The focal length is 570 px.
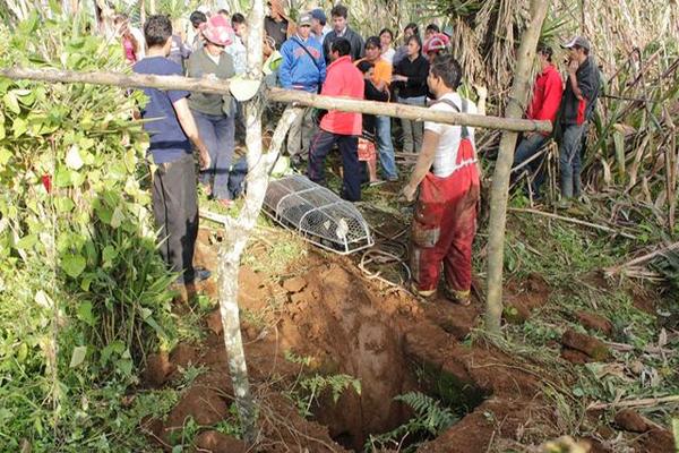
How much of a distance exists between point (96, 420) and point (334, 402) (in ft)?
4.92

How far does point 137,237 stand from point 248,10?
1.66 meters

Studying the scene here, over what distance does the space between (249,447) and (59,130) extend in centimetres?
190

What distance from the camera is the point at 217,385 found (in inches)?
125

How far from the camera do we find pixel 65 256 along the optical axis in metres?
3.02

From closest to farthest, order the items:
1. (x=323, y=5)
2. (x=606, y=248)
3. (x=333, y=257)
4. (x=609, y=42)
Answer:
(x=333, y=257) → (x=606, y=248) → (x=609, y=42) → (x=323, y=5)

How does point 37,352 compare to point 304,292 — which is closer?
point 37,352

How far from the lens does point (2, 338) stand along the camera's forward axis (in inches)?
123

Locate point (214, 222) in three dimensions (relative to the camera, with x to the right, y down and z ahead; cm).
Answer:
(-114, -4, 519)

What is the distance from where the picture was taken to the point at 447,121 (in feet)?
10.4

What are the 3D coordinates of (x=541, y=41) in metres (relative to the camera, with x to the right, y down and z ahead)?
(2.39, -2.19, 6.71)

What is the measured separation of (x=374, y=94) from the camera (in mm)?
6648

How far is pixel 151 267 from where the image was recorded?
3578mm

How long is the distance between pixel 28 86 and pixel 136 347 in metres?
1.57

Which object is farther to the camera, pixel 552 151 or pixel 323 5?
pixel 323 5

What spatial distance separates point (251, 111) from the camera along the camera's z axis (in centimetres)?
248

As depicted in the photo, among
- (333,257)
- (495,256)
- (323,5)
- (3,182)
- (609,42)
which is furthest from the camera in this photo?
(323,5)

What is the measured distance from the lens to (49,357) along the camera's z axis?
10.1ft

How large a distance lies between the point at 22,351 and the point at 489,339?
9.72ft

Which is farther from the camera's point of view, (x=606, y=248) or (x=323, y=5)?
(x=323, y=5)

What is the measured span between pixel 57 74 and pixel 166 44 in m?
1.38

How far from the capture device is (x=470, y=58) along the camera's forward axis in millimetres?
6891

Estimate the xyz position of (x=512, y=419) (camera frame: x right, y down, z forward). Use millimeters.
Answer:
(969, 1084, 3184)
